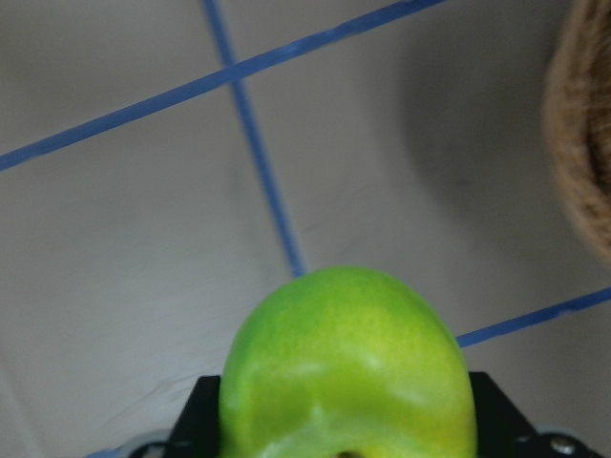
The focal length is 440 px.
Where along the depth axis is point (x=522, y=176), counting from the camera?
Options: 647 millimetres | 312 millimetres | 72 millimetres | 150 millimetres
312 millimetres
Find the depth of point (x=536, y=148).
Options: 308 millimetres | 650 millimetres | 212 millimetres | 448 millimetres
308 millimetres
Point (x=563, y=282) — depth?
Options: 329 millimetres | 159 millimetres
329 millimetres
